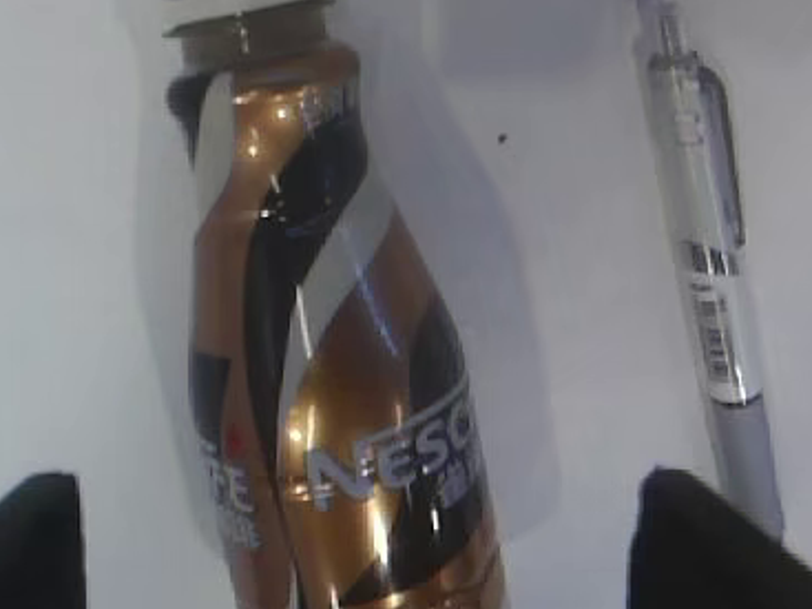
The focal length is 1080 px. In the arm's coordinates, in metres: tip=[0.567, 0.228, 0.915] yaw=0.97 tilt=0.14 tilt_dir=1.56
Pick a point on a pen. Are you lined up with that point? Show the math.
Pen: at (689, 120)
Spot straight below the gripper: (301, 312)
Error right in the picture: about 0.088 m
Error up in the picture: about 0.027 m
Picture right, in the arm's axes = (cos(yaw), sin(yaw)) = (cos(0.97), sin(0.97)) = (0.565, 0.825)
Picture up, in the arm's axes = (-sin(yaw), cos(yaw)) = (-0.825, 0.565)
Move = error right * picture right + error up * picture up = 0.088 * (0.565, 0.825) + 0.027 * (-0.825, 0.565) = (0.027, 0.088) m
Goal = tip + move = (0.567, 0.228) + (0.027, 0.088) = (0.594, 0.316) m
Length of the move = sqrt(0.027^2 + 0.088^2) = 0.092 m
Lined up (within 0.02 m)? 0.092 >= 0.02, so no
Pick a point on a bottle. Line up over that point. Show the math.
Bottle: at (330, 397)
Spot straight below the gripper: (301, 312)
Error right in the picture: about 0.004 m
Error up in the picture: about -0.015 m
Picture right, in the arm's axes = (cos(yaw), sin(yaw)) = (cos(0.97), sin(0.97)) = (0.565, 0.825)
Picture up, in the arm's axes = (-sin(yaw), cos(yaw)) = (-0.825, 0.565)
Move = error right * picture right + error up * picture up = 0.004 * (0.565, 0.825) + (-0.015) * (-0.825, 0.565) = (0.015, -0.005) m
Goal = tip + move = (0.567, 0.228) + (0.015, -0.005) = (0.582, 0.223) m
Length of the move = sqrt(0.015^2 + (-0.005)^2) = 0.016 m
Lined up to begin with (within 0.02 m)? 0.016 < 0.02, so yes
